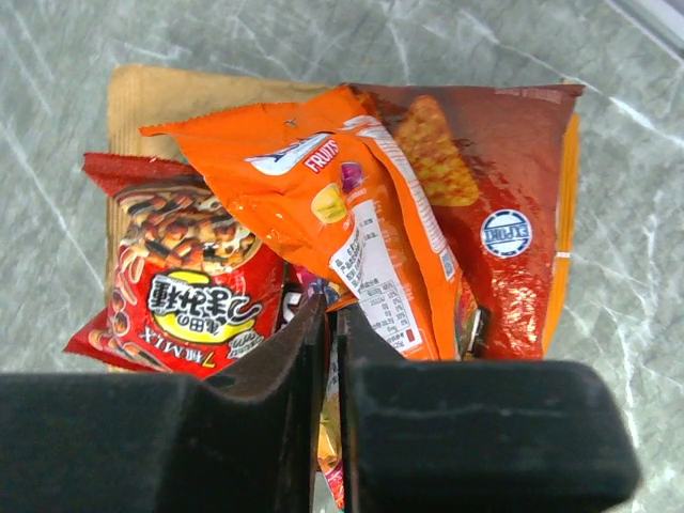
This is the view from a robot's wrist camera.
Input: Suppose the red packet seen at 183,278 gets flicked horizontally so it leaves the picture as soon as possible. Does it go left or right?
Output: left
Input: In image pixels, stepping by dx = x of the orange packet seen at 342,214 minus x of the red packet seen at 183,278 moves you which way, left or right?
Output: right
